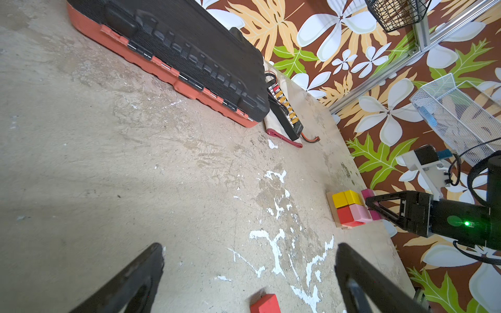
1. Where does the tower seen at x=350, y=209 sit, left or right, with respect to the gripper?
right
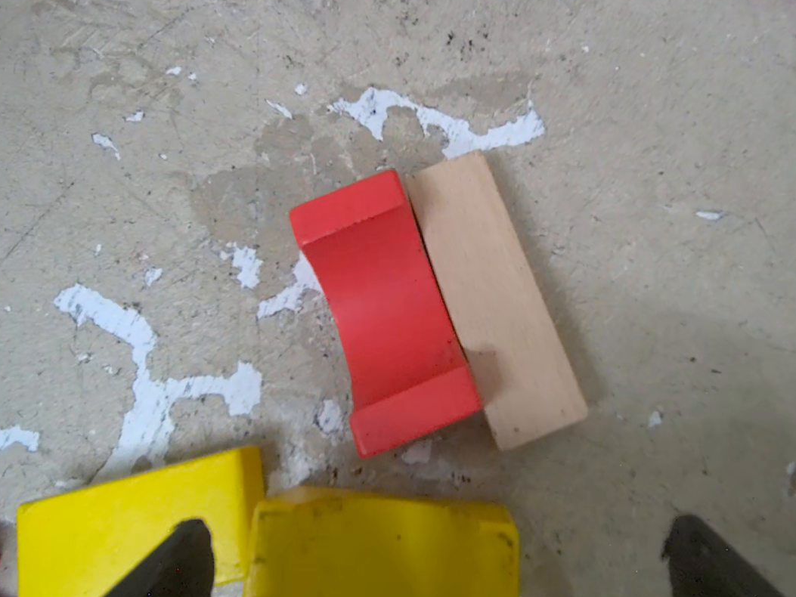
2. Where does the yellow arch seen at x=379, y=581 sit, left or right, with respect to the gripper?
left
